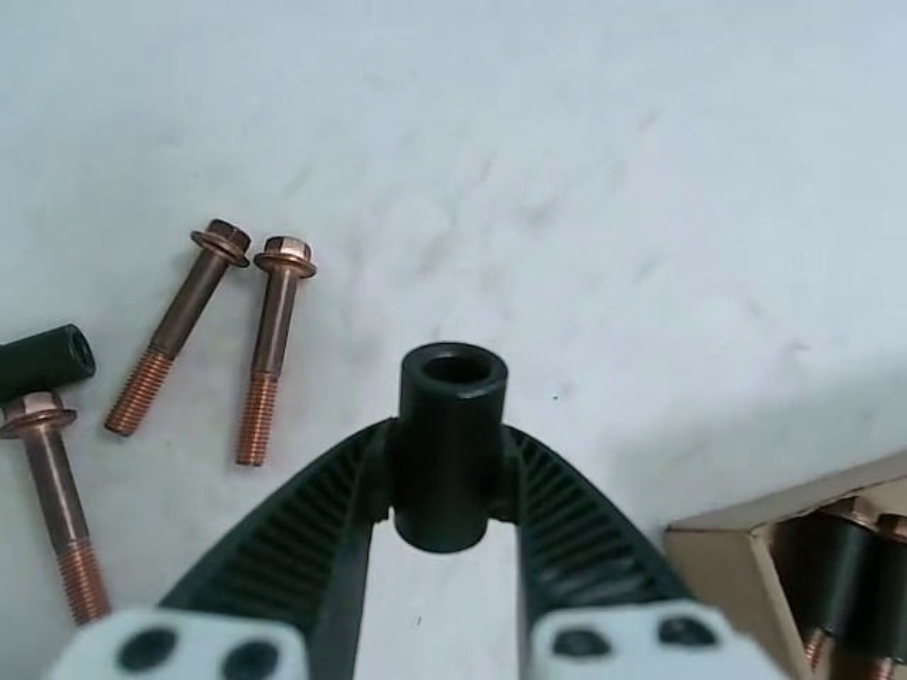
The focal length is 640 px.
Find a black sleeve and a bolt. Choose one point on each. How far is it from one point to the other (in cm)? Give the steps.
Black sleeve: at (451, 404), depth ≈ 11.3 cm
Bolt: at (267, 347), depth ≈ 20.2 cm
Gap in the image plane ≈ 6.1 cm
Depth gap = 20.2 - 11.3 = 8.9 cm
Distance = √(gap in the image plane² + depth gap²) = √(6.1² + 8.9²) = 10.8 cm
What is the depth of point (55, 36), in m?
0.233
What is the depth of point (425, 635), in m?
0.193
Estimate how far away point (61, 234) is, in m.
0.214
